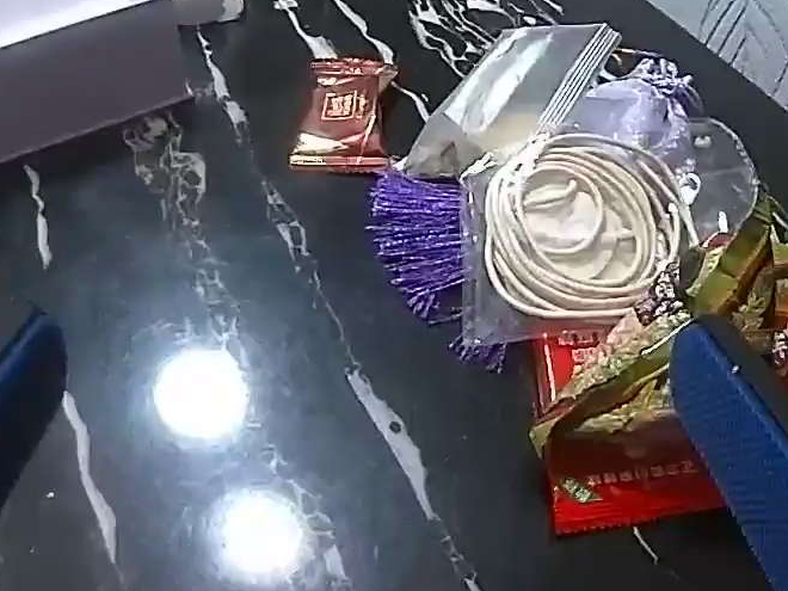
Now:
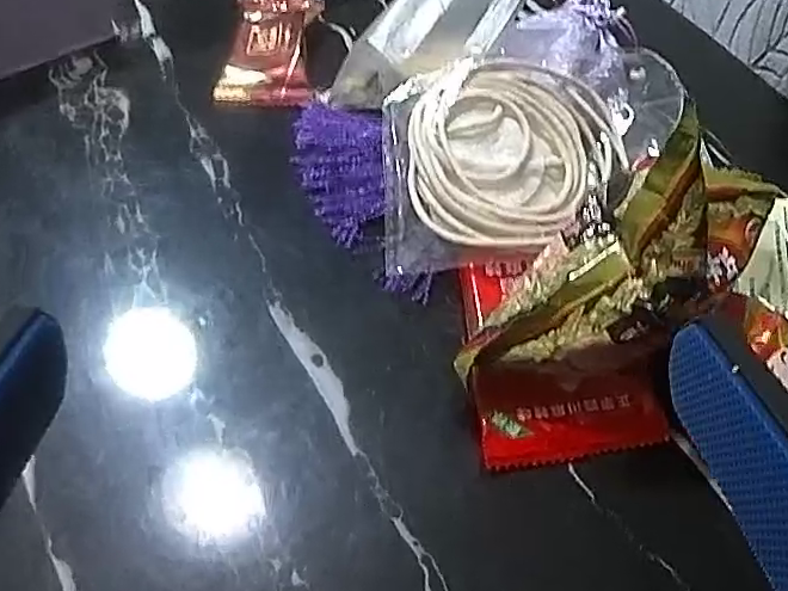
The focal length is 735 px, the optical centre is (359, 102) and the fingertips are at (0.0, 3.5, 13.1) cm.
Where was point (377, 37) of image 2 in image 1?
[455, 110]
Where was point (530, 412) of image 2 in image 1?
[600, 478]
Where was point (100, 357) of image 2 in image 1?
[179, 418]
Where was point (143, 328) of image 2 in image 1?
[220, 393]
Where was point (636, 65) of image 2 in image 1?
[703, 133]
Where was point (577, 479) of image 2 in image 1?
[641, 541]
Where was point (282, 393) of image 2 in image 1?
[361, 459]
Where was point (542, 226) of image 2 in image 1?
[614, 298]
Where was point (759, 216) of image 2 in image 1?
out of view
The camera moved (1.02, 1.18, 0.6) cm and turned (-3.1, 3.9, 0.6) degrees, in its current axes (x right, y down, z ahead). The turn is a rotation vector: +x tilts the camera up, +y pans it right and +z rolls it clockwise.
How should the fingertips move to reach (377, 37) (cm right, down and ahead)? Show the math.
Match in image 1: (455, 110)
Lens distortion: small
Without the rotation = (455, 110) rotated by (3.1, -3.9, -0.6) degrees = (404, 70)
Shift in y = 70 - 37 = 33 px
Pixels from centre = 70 - 102 = -32 px
Depth = (focal length * move down - pixels from centre * move ahead) / shift = (735 * 1.18 - (-32) * 0.6) / 33 = (867.3 - (-19.2)) / 33 = 886.5 / 33 = 26.9 cm
Right of the camera = (x - centre x) * depth / focal length = (377 - 359) * 26.9 / 735 = 0.7 cm
Down from the camera = (y - centre y) * depth / focal length = (37 - 102) * 26.9 / 735 = -2.4 cm
From the fingertips = (right, down, depth) - fingertips = (0.7, -2.4, 26.9) - (0.0, 3.5, 13.1) = (0.7, -5.9, 13.8) cm
Would closing now pinch that exact spot? no
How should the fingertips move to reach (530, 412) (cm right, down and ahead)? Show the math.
Match in image 1: (600, 478)
Lens distortion: too large to triangulate
Depth by eye: about 19.9 cm
Right of the camera: about 5.0 cm
Down from the camera: about 9.2 cm
From the fingertips = (right, down, depth) - fingertips = (5.0, 9.2, 19.9) - (0.0, 3.5, 13.1) = (5.0, 5.7, 6.8) cm
Would closing now pinch that exact spot? no
